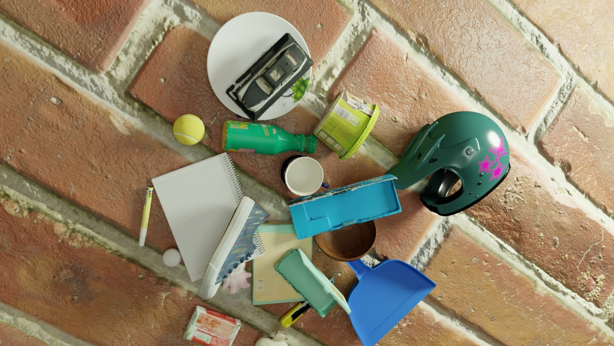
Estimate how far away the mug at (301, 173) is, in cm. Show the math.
Opposite edges: (281, 175), (323, 175)
Physical size: about 9.8 cm
Size in pixels = 323 - 281 = 42 px
Focal length: about 440 px
Distance = focal length * physical size / size in pixels = 440 * 9.8 / 42 = 102.7 cm
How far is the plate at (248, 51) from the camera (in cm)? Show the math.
Opposite edges: (259, 11), (259, 120)
Physical size: about 23.9 cm
Size in pixels = 120 - 11 = 109 px
Distance = focal length * physical size / size in pixels = 440 * 23.9 / 109 = 96.5 cm
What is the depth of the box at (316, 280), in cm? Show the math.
Opposite edges: (288, 251), (349, 314)
Physical size: about 20.0 cm
Size in pixels = sqrt((349 - 288)^2 + (314 - 251)^2) = 88 px
Distance = focal length * physical size / size in pixels = 440 * 20.0 / 88 = 100.0 cm
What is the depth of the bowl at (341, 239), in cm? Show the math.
Opposite edges: (317, 245), (376, 229)
Physical size: about 14.6 cm
Size in pixels = sqrt((376 - 317)^2 + (245 - 229)^2) = 61 px
Distance = focal length * physical size / size in pixels = 440 * 14.6 / 61 = 105.3 cm
